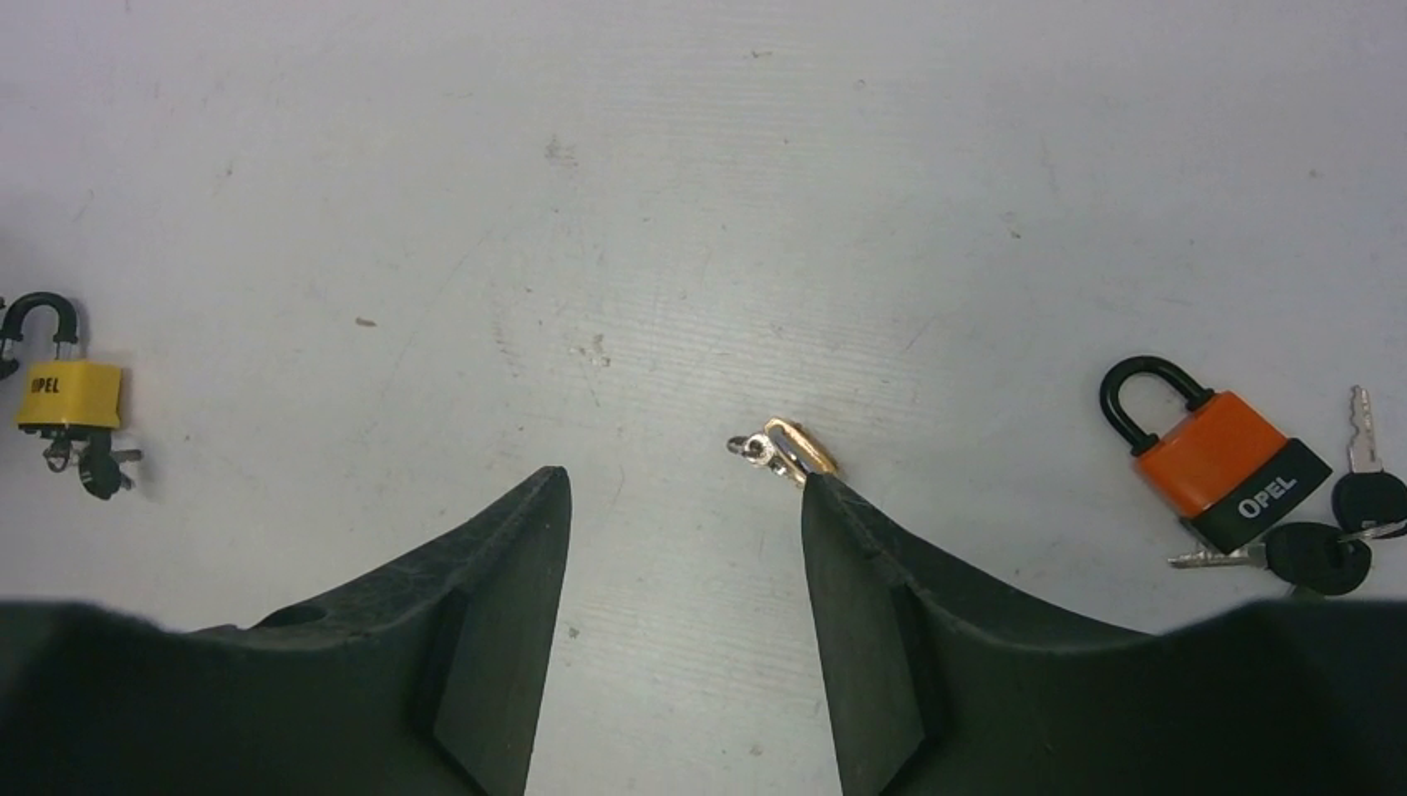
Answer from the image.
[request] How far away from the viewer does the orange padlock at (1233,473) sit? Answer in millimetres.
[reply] approximately 250 mm
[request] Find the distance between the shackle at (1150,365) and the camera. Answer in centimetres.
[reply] approximately 27.0 cm
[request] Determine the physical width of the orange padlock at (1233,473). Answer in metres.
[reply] approximately 0.042 m
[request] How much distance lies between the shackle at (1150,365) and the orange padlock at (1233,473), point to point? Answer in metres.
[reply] approximately 0.047 m
